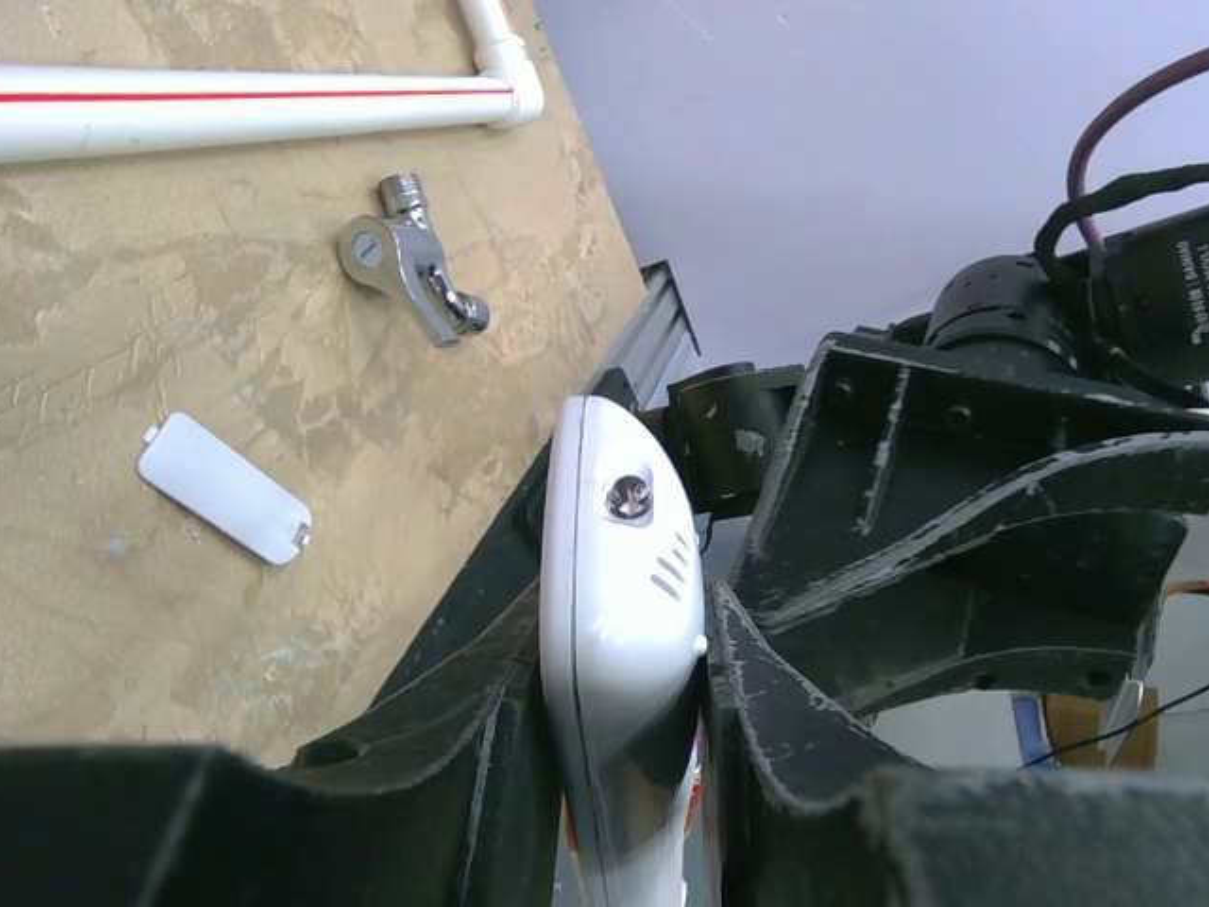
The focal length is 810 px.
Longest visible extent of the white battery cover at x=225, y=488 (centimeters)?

6.5 centimeters or so.

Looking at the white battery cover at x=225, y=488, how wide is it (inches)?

1.0 inches wide.

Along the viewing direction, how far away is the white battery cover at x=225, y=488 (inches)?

That's 10.8 inches.

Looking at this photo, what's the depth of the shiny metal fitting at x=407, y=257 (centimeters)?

Looks like 35.6 centimeters.

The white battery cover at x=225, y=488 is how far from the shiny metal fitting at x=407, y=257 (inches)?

It comes to 5.2 inches.

